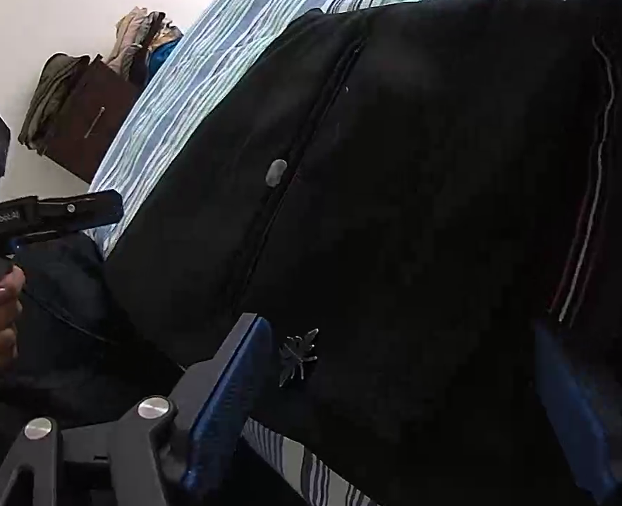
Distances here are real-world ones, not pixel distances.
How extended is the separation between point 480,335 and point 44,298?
51.1 cm

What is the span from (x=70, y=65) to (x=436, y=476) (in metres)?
1.833

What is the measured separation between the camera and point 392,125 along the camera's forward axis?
14.4 cm

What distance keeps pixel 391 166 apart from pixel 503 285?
56 mm

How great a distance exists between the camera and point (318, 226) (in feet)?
0.503

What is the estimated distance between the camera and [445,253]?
0.391 feet

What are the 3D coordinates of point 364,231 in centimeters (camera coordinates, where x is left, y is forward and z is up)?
(-1.7, 14.1, 0.7)

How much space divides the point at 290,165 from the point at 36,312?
444 mm

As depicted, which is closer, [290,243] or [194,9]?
[290,243]

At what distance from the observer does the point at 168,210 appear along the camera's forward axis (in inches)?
9.31

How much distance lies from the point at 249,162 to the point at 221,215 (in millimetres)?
28

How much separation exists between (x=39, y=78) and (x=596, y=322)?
209.5 centimetres

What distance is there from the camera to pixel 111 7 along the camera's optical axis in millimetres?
1667

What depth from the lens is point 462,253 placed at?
11.6 cm

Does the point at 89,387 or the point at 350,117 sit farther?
the point at 89,387

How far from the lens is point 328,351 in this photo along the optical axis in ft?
0.455

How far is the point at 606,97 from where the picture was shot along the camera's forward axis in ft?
0.322

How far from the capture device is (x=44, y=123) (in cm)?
141.3

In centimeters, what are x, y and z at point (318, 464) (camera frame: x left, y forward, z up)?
(0.0, 18.0, -9.6)

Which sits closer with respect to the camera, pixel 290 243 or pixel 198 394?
pixel 198 394

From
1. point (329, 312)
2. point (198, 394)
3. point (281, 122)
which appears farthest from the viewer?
point (281, 122)

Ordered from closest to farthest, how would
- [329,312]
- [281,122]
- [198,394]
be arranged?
[198,394], [329,312], [281,122]

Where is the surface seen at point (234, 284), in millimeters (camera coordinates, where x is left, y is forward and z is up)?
(32, 179, -13)
